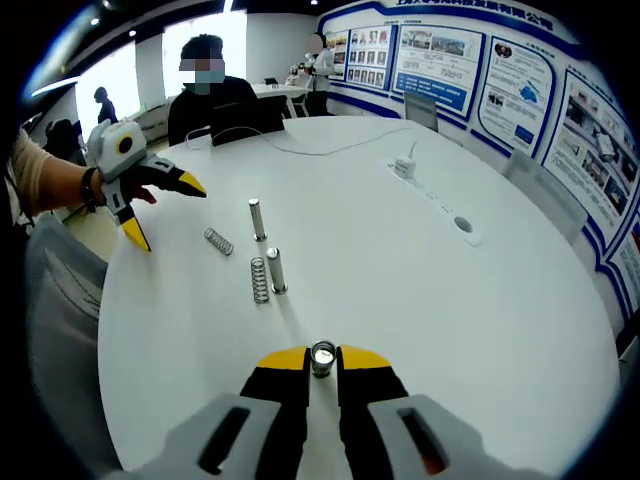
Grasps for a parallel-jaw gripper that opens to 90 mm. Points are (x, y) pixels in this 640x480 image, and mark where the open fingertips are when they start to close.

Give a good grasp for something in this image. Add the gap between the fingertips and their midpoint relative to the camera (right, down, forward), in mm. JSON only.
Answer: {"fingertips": [[204, 256], [232, 231]], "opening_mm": 50, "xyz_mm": [-134, -5, 247]}

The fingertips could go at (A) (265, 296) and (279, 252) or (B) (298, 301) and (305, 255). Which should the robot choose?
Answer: A

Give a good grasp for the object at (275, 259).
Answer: [[265, 266], [292, 276]]

